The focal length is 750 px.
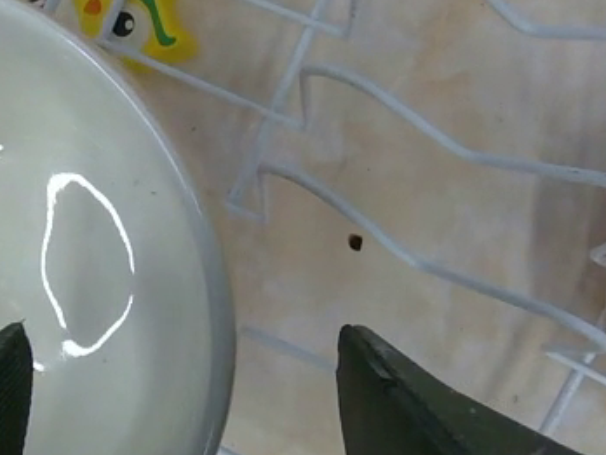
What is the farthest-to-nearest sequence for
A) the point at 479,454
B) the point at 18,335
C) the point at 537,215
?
the point at 537,215, the point at 18,335, the point at 479,454

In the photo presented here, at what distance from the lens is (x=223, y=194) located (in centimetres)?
25.8

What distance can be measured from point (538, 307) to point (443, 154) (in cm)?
5.6

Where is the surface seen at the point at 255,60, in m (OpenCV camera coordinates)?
(-0.017, -0.056, 0.255)

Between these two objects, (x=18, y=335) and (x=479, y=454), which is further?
(x=18, y=335)

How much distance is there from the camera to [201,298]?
0.127 meters

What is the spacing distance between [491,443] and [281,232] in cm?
16.8

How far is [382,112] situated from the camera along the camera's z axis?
25.2cm

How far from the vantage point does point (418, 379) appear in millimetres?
118

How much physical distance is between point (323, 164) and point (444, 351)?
0.072m

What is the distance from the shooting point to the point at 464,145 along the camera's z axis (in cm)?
24.9

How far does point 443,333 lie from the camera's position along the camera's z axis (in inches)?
9.86

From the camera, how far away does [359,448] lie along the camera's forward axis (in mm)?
131

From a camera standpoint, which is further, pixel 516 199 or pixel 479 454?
pixel 516 199

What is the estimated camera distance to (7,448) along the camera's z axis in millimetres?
119

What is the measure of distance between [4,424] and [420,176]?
0.542 feet

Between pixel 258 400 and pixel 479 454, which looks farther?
pixel 258 400

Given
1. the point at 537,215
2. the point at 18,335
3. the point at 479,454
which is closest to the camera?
the point at 479,454

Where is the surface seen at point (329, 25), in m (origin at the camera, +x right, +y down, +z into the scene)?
(0.008, -0.066, 0.252)

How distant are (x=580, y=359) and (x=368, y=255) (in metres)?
0.072

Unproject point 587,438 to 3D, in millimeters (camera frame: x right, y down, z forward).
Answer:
(87, 65, 247)

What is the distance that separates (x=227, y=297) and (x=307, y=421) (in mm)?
141

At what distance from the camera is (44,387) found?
0.163 metres
